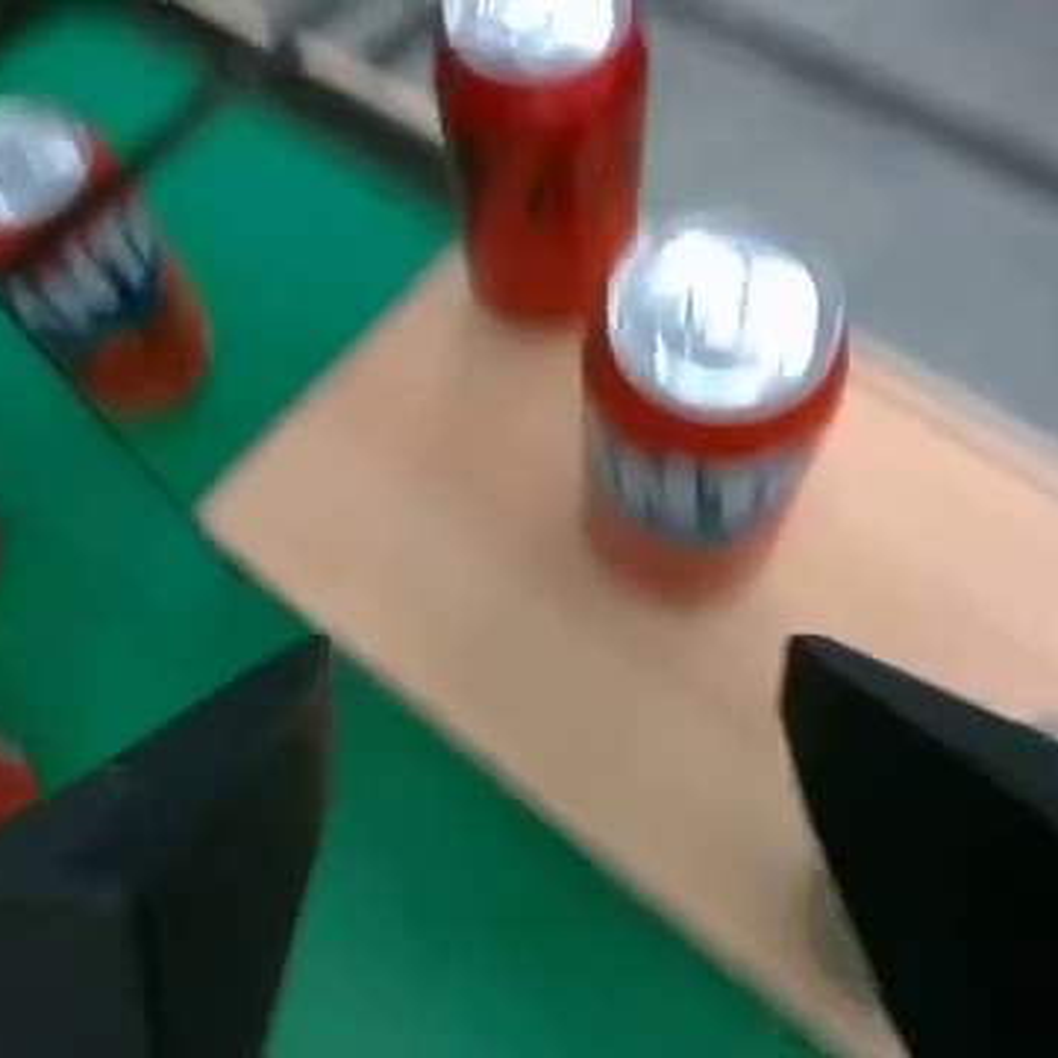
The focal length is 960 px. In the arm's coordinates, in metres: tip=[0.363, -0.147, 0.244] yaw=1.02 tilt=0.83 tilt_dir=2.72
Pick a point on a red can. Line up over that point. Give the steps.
Red can: pixel (539, 69)
Spot straight below the gripper: (620, 885)
Error right in the image ~ -0.009 m
Error up in the image ~ 0.198 m
Image right, in the arm's axes = (cos(yaw), sin(yaw)) = (cos(1.02), sin(1.02)) = (0.523, 0.852)
Image up, in the arm's axes = (-sin(yaw), cos(yaw)) = (-0.852, 0.523)
Move = error right * image right + error up * image up = -0.009 * (0.523, 0.852) + 0.198 * (-0.852, 0.523) = (-0.173, 0.096) m
Target = tip + move = (0.363, -0.147) + (-0.173, 0.096) = (0.190, -0.051) m
Length of the move = sqrt((-0.173)**2 + 0.096**2) = 0.198 m
Lined up before moving (within 0.02 m)? 0.198 >= 0.02, so no
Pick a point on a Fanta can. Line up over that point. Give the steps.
Fanta can: pixel (101, 304)
Spot straight below the gripper: (620, 885)
Error right in the image ~ -0.179 m
Error up in the image ~ 0.198 m
Image right, in the arm's axes = (cos(yaw), sin(yaw)) = (cos(1.02), sin(1.02)) = (0.523, 0.852)
Image up, in the arm's axes = (-sin(yaw), cos(yaw)) = (-0.852, 0.523)
Move = error right * image right + error up * image up = -0.179 * (0.523, 0.852) + 0.198 * (-0.852, 0.523) = (-0.262, -0.049) m
Target = tip + move = (0.363, -0.147) + (-0.262, -0.049) = (0.101, -0.196) m
Length of the move = sqrt((-0.262)**2 + (-0.049)**2) = 0.267 m
Lined up before moving (within 0.02 m)? 0.267 >= 0.02, so no
